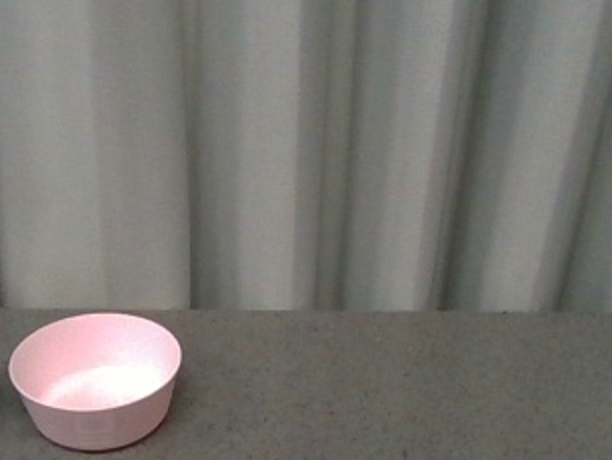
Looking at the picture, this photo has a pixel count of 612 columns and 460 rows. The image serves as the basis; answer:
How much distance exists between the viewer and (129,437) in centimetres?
51.6

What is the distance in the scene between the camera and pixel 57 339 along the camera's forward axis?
22.60 inches

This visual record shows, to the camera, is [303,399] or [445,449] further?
[303,399]

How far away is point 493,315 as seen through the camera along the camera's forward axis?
723mm

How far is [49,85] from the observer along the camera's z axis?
1.997 ft

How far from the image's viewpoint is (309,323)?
0.692m

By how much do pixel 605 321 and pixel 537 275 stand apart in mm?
71

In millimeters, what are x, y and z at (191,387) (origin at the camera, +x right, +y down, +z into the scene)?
(-87, 119, 591)

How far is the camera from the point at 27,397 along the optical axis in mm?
502

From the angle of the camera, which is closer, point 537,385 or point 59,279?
point 537,385

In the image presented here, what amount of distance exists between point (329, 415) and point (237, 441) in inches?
2.86

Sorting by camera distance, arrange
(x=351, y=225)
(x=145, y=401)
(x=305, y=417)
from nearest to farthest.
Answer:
1. (x=145, y=401)
2. (x=305, y=417)
3. (x=351, y=225)

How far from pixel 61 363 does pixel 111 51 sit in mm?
235

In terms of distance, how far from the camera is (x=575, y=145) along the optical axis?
676mm

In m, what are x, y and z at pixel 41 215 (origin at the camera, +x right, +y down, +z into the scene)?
(-0.225, -0.013, 0.661)

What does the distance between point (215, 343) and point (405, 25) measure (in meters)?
0.289

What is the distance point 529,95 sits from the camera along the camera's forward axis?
66.4 cm

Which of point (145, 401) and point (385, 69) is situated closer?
point (145, 401)

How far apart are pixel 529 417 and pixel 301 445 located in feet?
0.557

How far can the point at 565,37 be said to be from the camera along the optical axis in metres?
0.639

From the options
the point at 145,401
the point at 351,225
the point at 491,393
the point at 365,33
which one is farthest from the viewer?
the point at 351,225

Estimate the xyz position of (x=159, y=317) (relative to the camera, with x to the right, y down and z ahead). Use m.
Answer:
(-0.129, 0.076, 0.689)

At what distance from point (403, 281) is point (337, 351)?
0.104 metres
